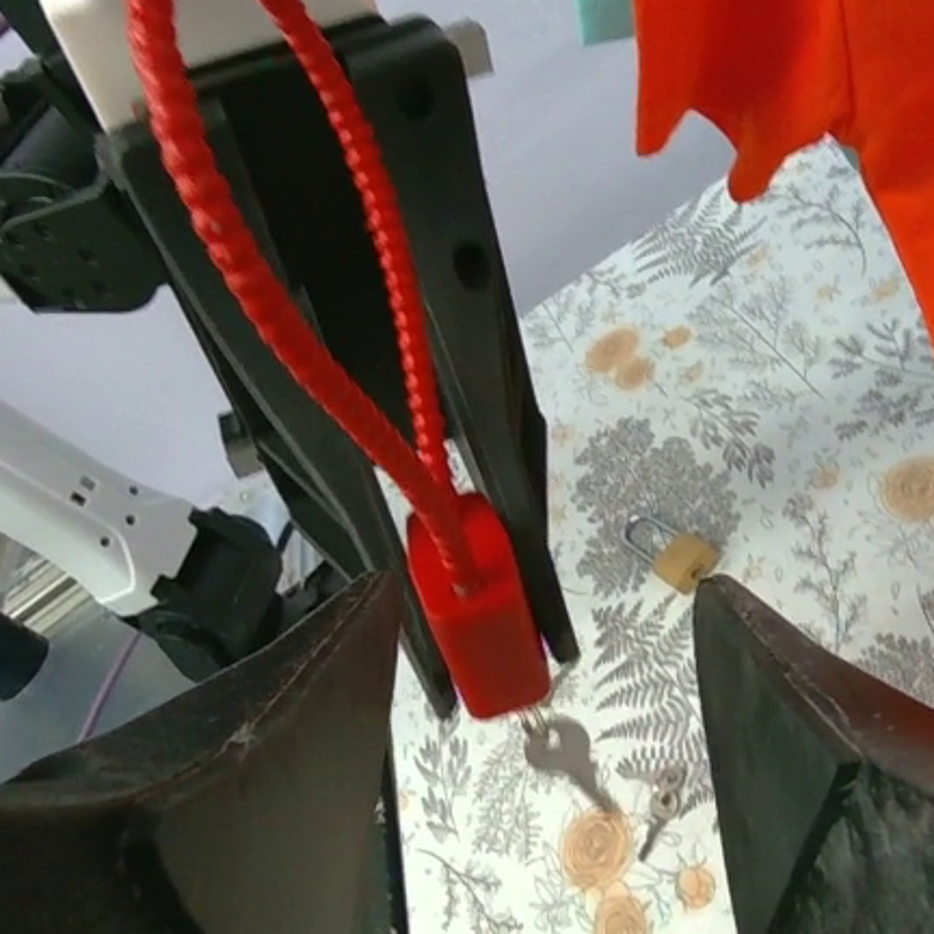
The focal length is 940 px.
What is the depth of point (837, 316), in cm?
57.9
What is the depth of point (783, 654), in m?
0.105
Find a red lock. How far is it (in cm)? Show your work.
Location: (483, 621)
Opposite edges: (428, 622), (525, 591)
Span in pixels = √((525 - 428)² + (622 - 591)²) = 102 px
Physical span ≈ 1.8 cm
Distance from the camera = focal length × physical span / span in pixels = 940 × 1.8 / 102 = 16.6 cm
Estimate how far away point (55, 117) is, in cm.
28.4
